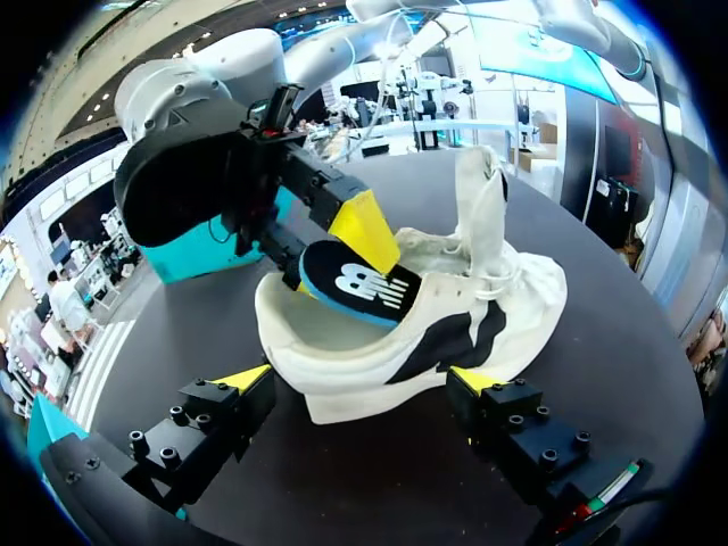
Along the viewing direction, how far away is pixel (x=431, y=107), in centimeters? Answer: 236
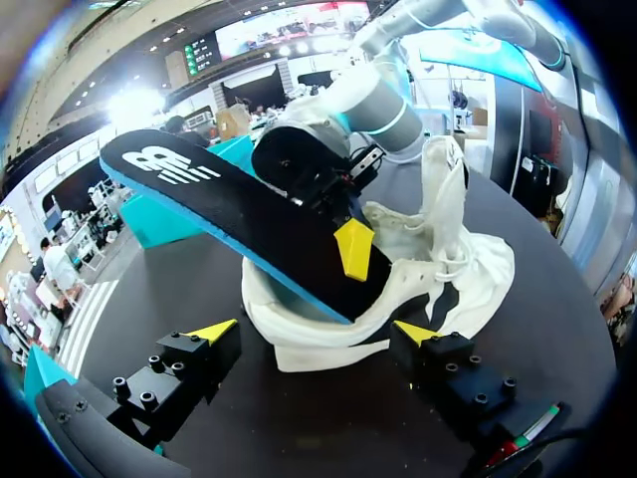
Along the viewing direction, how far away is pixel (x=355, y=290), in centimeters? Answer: 14
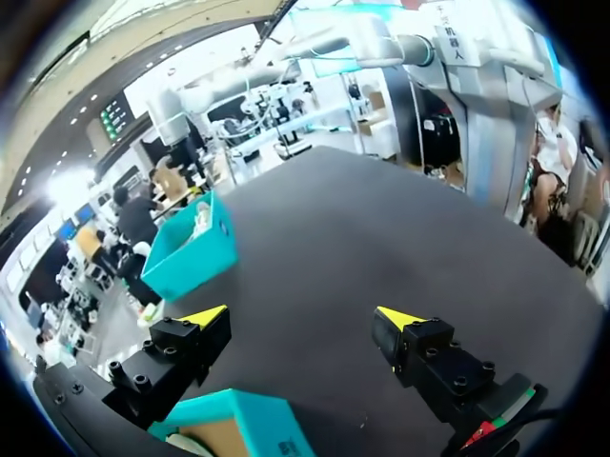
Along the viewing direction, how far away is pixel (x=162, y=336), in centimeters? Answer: 6
